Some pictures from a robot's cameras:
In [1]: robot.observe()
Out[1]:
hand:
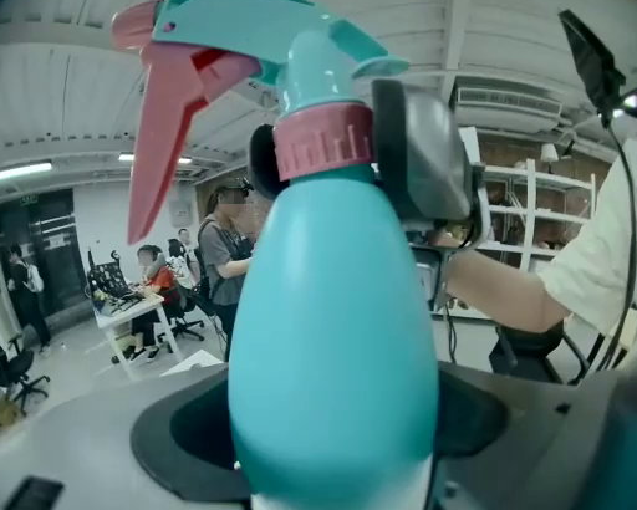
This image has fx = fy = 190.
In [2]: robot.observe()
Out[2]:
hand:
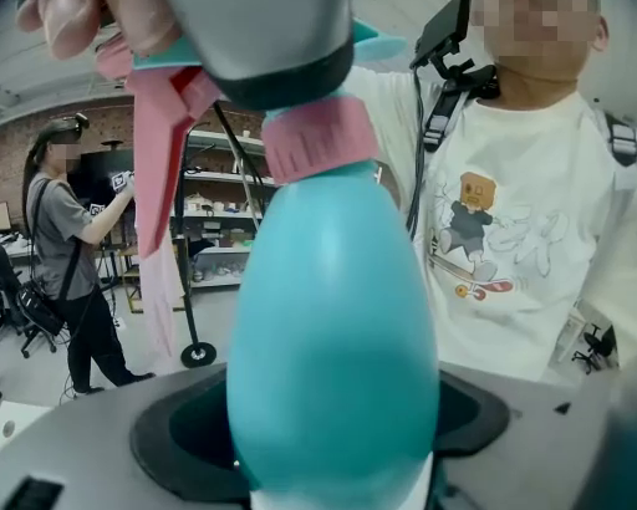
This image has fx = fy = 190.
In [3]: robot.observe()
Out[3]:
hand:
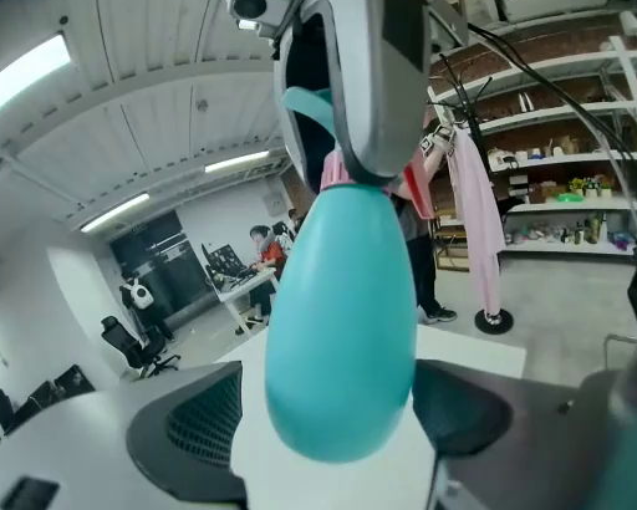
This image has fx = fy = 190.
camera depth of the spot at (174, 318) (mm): 3972
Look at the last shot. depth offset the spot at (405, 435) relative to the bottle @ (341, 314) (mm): 165
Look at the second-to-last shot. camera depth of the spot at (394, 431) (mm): 44
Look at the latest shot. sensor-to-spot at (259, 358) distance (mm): 598
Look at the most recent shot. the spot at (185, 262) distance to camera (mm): 4321
